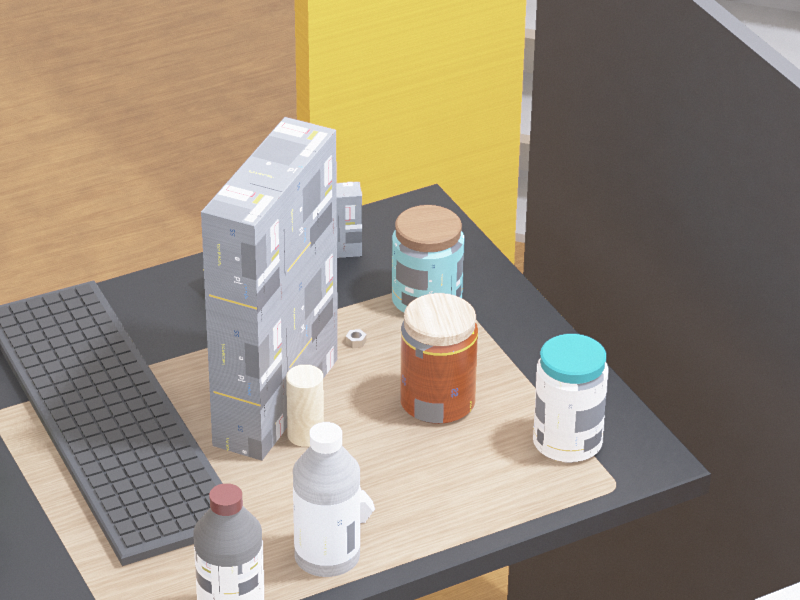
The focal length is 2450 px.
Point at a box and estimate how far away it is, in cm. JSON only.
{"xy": [270, 282], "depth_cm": 238.8}
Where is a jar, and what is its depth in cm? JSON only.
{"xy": [570, 398], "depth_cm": 243.7}
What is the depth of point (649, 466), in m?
2.492
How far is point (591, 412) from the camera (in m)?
2.455
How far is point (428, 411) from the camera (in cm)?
252.6
